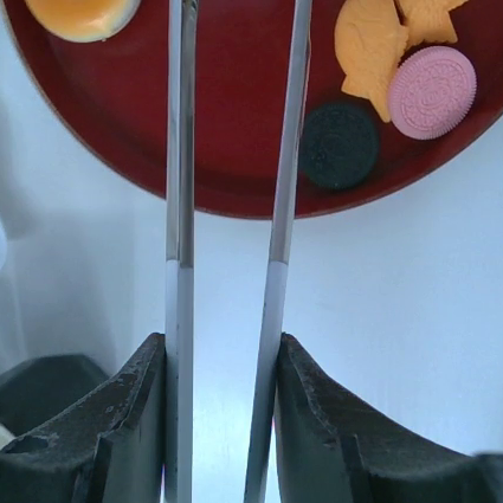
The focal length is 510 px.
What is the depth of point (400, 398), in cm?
31.6
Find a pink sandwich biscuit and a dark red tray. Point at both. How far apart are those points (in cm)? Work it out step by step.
Pink sandwich biscuit: at (432, 89), depth ≈ 25.6 cm
Dark red tray: at (101, 79), depth ≈ 30.3 cm
Difference in the image plane ≈ 18.0 cm
Depth difference = 30.3 - 25.6 = 4.7 cm
Total distance = √(difference in the image plane² + depth difference²) = √(18.0² + 4.7²) = 18.6 cm
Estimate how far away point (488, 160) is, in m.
0.276
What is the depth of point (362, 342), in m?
0.313
